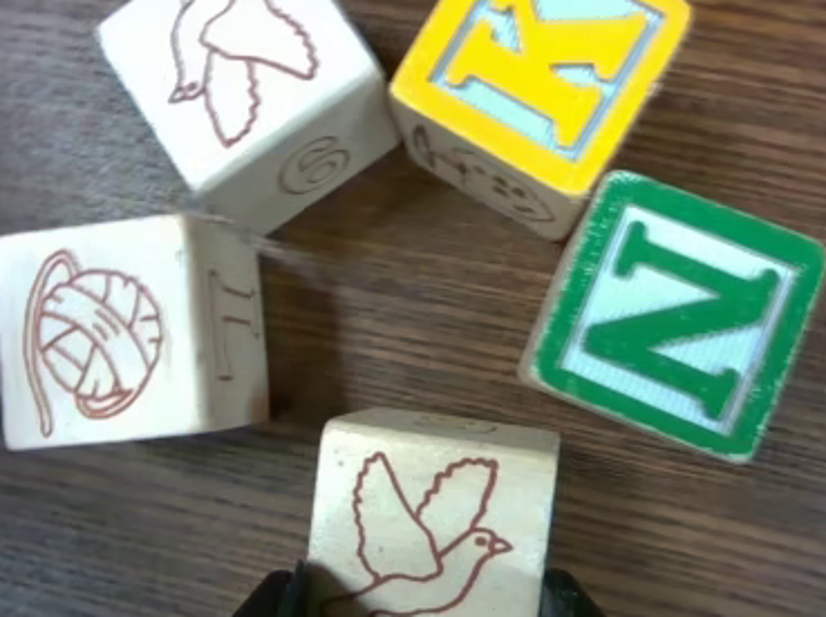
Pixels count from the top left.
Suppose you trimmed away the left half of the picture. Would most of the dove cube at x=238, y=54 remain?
no
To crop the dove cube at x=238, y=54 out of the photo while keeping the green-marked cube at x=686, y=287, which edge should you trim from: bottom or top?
top
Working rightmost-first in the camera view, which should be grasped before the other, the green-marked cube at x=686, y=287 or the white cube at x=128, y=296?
the green-marked cube
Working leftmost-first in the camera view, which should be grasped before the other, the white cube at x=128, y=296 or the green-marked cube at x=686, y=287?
the white cube
